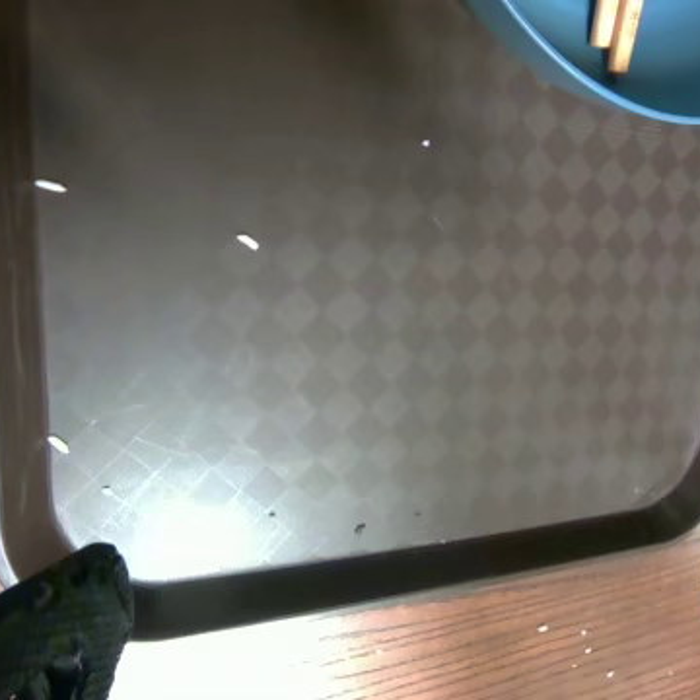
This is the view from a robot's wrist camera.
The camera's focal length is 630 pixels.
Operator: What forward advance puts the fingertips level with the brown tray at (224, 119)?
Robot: roughly 12.7 cm
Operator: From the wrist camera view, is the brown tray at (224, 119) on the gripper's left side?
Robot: yes
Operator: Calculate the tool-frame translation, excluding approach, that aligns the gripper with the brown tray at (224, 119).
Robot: left 5.7 cm, up 5.2 cm
